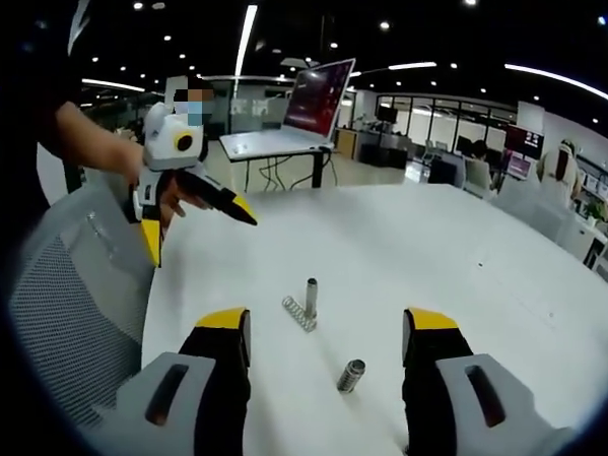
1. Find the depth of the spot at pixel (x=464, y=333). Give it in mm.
Around 208 millimetres.
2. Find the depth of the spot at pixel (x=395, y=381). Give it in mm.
Around 169 millimetres.
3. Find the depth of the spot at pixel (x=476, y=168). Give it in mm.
Around 1917 millimetres.
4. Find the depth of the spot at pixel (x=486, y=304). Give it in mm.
Around 248 millimetres.
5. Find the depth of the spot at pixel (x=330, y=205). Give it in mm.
Around 568 millimetres.
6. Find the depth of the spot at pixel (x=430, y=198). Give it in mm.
Around 706 millimetres.
